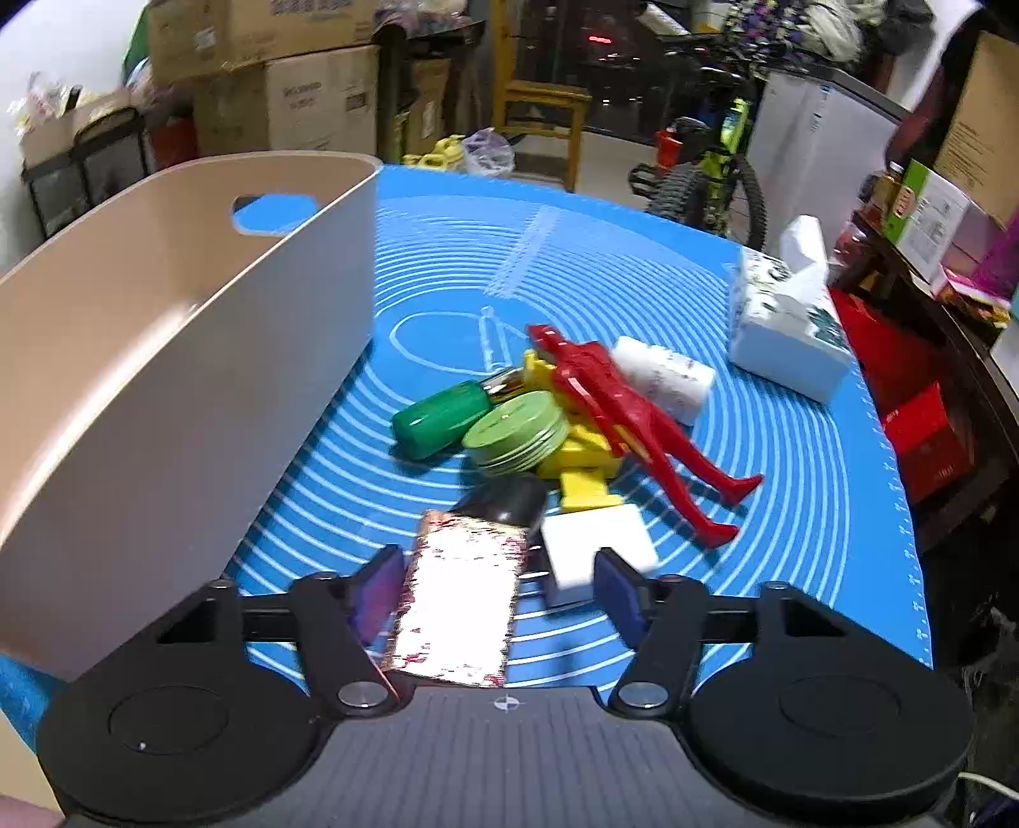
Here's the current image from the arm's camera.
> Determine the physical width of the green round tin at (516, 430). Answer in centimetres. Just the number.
5.0
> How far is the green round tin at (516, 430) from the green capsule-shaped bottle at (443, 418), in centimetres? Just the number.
4.3
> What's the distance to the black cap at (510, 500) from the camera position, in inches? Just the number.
7.7
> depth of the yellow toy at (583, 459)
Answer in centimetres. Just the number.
23.7
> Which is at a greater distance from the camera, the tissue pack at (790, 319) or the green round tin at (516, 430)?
tissue pack
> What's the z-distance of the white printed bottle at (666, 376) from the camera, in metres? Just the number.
0.262
